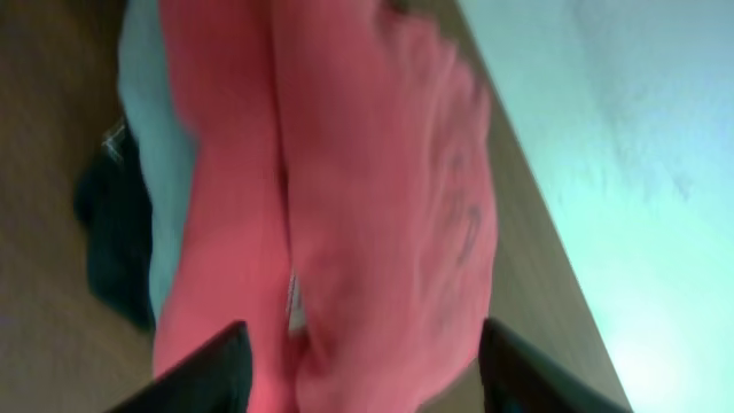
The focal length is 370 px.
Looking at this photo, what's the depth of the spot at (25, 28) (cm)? Around 19.6 cm.
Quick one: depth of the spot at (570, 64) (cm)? Around 45.7 cm.
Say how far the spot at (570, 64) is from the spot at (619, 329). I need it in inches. Around 19.1 in.
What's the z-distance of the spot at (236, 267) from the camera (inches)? Around 5.7 in.
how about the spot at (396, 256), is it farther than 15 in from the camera No.
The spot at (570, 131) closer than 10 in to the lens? No.
